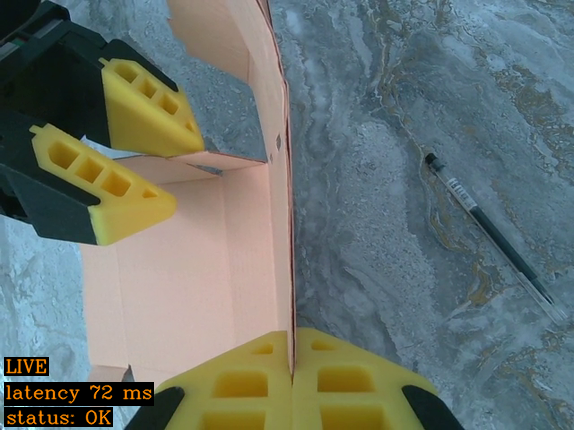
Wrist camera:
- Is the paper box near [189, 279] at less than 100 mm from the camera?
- No.
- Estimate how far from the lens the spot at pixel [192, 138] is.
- About 189 mm.
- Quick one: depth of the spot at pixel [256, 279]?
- About 216 mm.
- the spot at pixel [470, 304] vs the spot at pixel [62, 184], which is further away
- The spot at pixel [470, 304].
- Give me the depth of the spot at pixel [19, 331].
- About 320 mm.
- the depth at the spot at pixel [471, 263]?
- About 250 mm.
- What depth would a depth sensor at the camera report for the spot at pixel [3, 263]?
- About 346 mm.
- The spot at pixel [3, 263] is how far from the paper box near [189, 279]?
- About 244 mm.
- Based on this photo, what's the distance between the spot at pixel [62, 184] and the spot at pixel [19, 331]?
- About 270 mm.
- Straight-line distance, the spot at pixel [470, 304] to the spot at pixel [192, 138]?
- About 214 mm.
